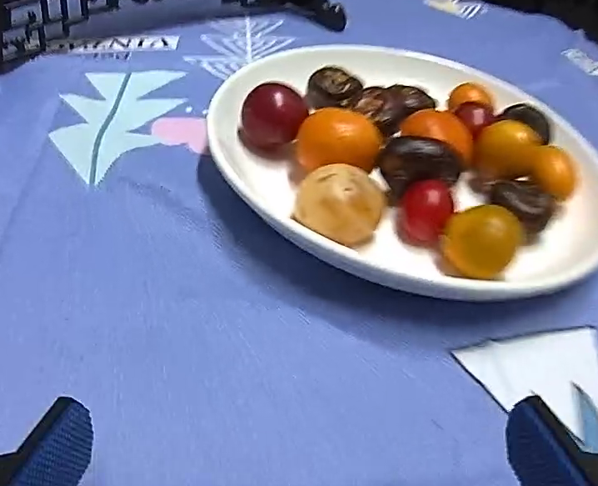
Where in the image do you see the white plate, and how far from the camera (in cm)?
(595,246), 24.3 cm

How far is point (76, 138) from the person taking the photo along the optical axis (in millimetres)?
320

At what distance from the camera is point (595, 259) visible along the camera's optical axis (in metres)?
0.226

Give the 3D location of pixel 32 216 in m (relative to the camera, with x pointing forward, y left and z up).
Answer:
(0.261, 0.150, 0.016)

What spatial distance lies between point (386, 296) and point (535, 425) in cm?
14.7

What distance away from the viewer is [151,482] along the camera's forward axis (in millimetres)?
162

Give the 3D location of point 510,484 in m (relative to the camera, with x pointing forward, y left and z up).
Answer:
(0.172, -0.083, -0.094)

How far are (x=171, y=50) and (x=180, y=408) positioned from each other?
0.363 metres

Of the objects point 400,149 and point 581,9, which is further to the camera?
point 581,9

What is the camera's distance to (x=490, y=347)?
223mm

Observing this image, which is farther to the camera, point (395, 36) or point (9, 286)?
point (395, 36)

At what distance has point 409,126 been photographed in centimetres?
28.8

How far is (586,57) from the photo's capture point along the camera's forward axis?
0.565m

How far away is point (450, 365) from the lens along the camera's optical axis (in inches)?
8.43

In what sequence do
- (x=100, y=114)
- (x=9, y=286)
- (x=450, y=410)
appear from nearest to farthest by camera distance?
(x=450, y=410)
(x=9, y=286)
(x=100, y=114)

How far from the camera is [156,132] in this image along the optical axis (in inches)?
13.06

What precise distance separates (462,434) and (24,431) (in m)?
0.174

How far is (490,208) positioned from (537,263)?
2.09 inches
